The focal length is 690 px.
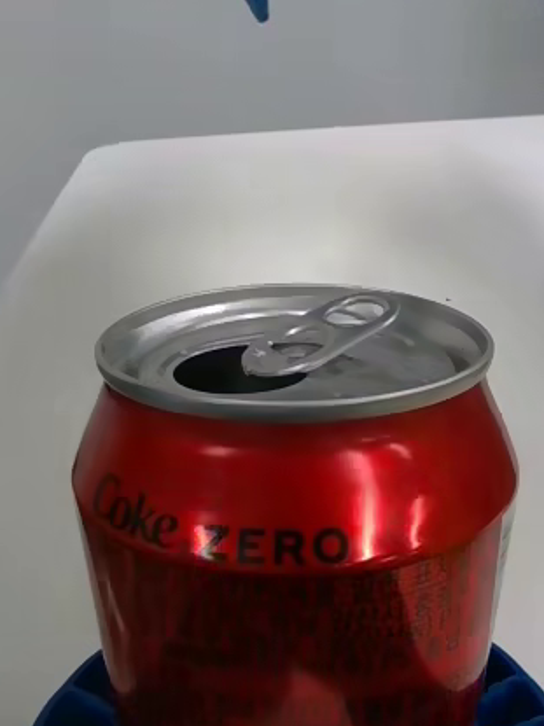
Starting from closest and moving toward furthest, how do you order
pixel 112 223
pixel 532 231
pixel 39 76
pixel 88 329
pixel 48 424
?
pixel 48 424 → pixel 88 329 → pixel 532 231 → pixel 112 223 → pixel 39 76

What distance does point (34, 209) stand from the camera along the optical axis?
166.8cm

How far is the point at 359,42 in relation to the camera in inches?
58.59

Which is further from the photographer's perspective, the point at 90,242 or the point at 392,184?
the point at 392,184

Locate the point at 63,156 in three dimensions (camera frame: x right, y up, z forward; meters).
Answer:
(-0.465, 0.460, 1.596)

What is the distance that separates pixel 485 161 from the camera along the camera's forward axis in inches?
26.61

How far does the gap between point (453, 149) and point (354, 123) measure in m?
0.919

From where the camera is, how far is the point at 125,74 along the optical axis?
150.3 cm

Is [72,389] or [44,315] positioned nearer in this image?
[72,389]

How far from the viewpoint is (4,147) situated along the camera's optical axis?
1578 millimetres

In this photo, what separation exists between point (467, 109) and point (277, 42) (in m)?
0.445

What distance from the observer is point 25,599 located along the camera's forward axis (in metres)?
0.248

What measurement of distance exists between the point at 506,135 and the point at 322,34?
87.1 cm

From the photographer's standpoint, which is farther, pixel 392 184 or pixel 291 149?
pixel 291 149

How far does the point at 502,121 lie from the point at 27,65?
108.7 centimetres

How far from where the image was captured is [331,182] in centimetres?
64.5

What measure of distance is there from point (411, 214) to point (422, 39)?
108.5 centimetres

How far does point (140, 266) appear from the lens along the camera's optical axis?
0.509m

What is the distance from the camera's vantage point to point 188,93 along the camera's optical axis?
1531 mm

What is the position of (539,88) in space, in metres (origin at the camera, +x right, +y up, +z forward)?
(0.590, 0.604, 1.535)

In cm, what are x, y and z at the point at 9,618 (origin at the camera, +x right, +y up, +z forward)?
(-9.3, -9.1, 24.0)

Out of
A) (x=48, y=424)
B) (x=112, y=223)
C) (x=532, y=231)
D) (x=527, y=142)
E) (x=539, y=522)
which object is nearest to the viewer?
(x=539, y=522)

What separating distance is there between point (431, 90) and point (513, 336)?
129.7 centimetres
